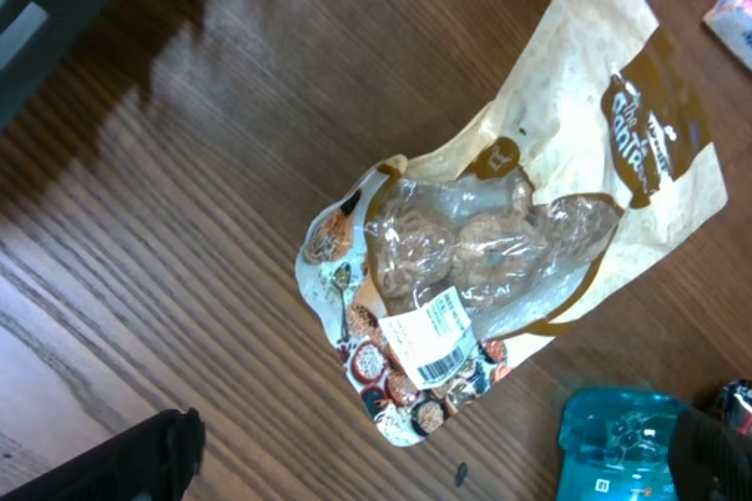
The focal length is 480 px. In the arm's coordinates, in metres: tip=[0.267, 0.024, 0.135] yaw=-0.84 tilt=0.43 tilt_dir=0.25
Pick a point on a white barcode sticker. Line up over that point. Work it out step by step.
White barcode sticker: pixel (429, 334)
Where the gripper would land: (374, 321)
Gap right in the image ≈ 0.025 m
Gap up in the image ≈ -0.006 m
Image right, in the arm's axes = (cos(yaw), sin(yaw)) = (cos(-0.84), sin(-0.84)) = (0.667, -0.745)
Image up, in the arm's axes = (-sin(yaw), cos(yaw)) = (0.745, 0.667)
Move = gap right × image right + gap up × image up = 0.025 × (0.667, -0.745) + (-0.006) × (0.745, 0.667) = (0.012, -0.023) m
Goal = tip + move = (0.267, 0.024) + (0.012, -0.023) = (0.279, 0.001) m
Distance to move = √(0.012² + (-0.023)²) = 0.026 m
Lined up to begin with (within 0.02 m)? 0.026 ≥ 0.02, so no
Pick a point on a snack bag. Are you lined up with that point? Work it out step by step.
Snack bag: pixel (485, 235)
Where the gripper would land: (374, 321)
Gap right in the image ≈ 0.048 m
Gap up in the image ≈ 0.039 m
Image right, in the arm's axes = (cos(yaw), sin(yaw)) = (cos(-0.84), sin(-0.84)) = (0.667, -0.745)
Image up, in the arm's axes = (-sin(yaw), cos(yaw)) = (0.745, 0.667)
Move = gap right × image right + gap up × image up = 0.048 × (0.667, -0.745) + 0.039 × (0.745, 0.667) = (0.061, -0.010) m
Goal = tip + move = (0.267, 0.024) + (0.061, -0.010) = (0.328, 0.014) m
Distance to move = √(0.061² + (-0.010)²) = 0.062 m
Lined up (within 0.02 m)? 0.062 ≥ 0.02, so no
